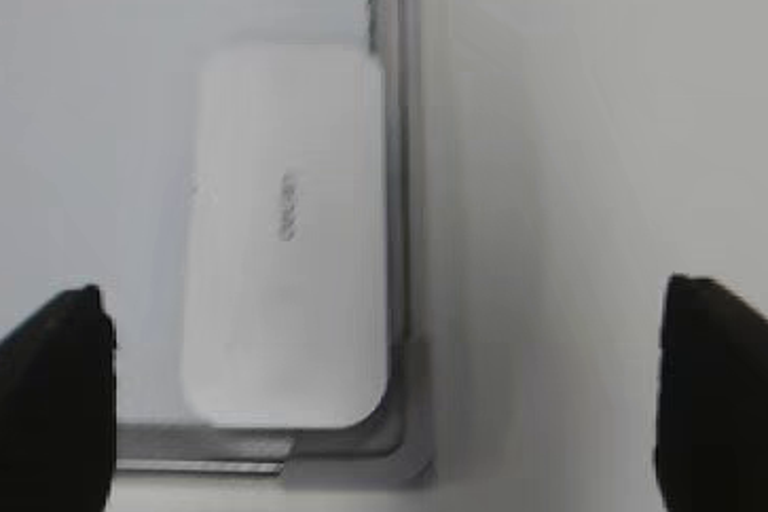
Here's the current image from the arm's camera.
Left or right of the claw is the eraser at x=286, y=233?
left
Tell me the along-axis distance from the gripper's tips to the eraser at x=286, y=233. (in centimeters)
19 cm
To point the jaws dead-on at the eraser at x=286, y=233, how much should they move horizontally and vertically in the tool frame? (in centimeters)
left 3 cm, then down 9 cm
